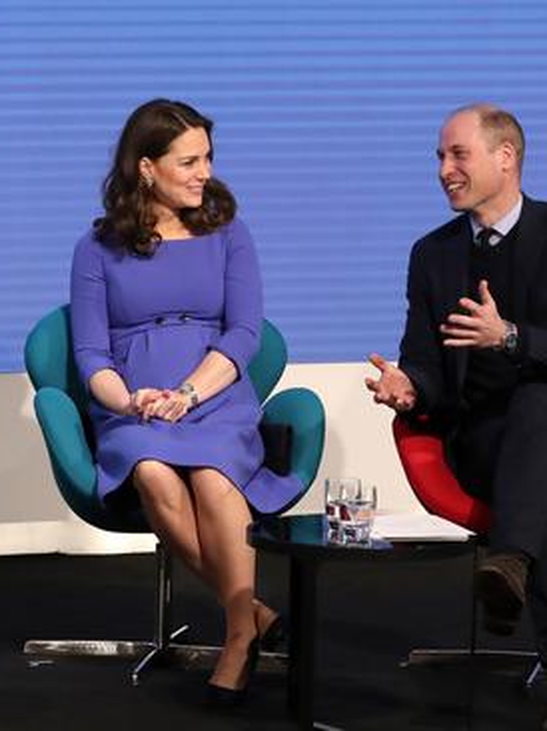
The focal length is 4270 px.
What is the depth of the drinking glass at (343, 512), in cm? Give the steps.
Edges: (343, 480), (347, 545)
Physical size ~ 13.2 cm
Size in the image = sqrt((347 - 343)**2 + (545 - 480)**2) = 65 px
Depth = focal length * physical size / size in the image = 4270 * 13.2 / 65 = 867.1 cm
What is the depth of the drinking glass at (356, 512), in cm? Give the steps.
Edges: (360, 480), (354, 545)
Physical size ~ 13.2 cm
Size in the image = sqrt((360 - 354)**2 + (545 - 480)**2) = 65 px
Depth = focal length * physical size / size in the image = 4270 * 13.2 / 65 = 867.1 cm
